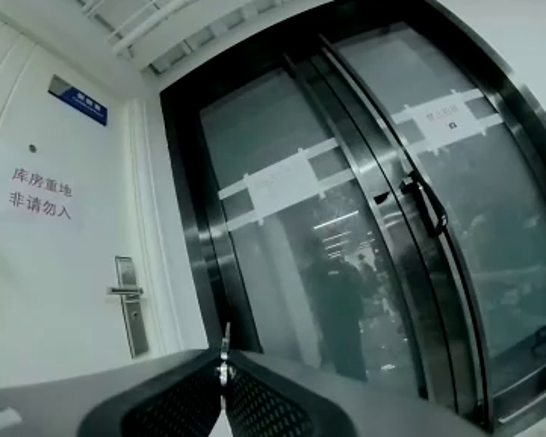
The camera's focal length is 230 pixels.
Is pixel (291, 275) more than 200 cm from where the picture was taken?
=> no
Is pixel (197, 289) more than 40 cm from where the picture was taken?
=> yes
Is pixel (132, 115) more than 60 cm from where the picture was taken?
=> yes
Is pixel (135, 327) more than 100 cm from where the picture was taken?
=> no
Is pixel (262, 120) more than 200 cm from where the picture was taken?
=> no
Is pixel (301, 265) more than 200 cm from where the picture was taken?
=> no
